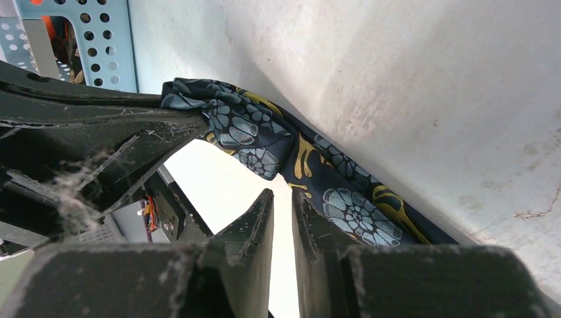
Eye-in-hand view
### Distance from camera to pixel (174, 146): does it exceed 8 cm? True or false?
true

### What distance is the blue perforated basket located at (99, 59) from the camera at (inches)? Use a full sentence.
From the viewpoint of this photo, the blue perforated basket located at (99, 59) is 10.6 in away.

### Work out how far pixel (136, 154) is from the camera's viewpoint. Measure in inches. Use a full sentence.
Measured from the camera, pixel (136, 154) is 6.3 in away.

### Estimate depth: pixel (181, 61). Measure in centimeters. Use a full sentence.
Pixel (181, 61) is at a depth of 23.3 cm.

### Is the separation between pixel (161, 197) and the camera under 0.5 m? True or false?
true

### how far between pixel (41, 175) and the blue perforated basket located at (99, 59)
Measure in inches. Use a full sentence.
The blue perforated basket located at (99, 59) lies at a distance from pixel (41, 175) of about 7.1 in.

